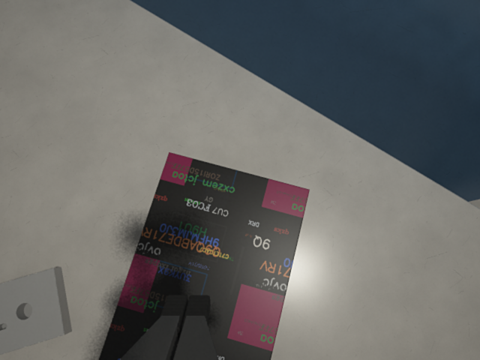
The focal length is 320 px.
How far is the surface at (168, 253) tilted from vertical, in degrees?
~90°.

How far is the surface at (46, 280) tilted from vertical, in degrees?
~90°.

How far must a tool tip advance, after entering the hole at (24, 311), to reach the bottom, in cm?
~1.3 cm.

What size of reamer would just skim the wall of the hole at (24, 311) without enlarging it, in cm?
~1.7 cm.

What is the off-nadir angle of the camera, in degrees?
~13°.

